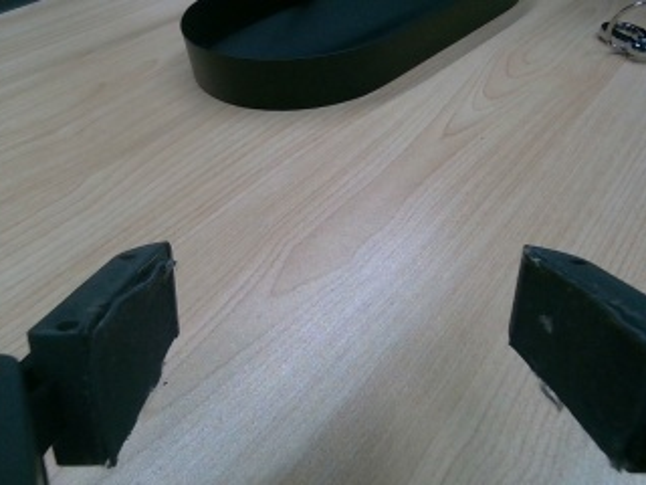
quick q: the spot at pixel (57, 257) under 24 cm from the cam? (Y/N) Y.
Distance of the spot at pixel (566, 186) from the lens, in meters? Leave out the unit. 0.199
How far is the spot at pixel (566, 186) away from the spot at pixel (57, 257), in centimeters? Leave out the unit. 22.7
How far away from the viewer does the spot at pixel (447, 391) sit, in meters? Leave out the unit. 0.139
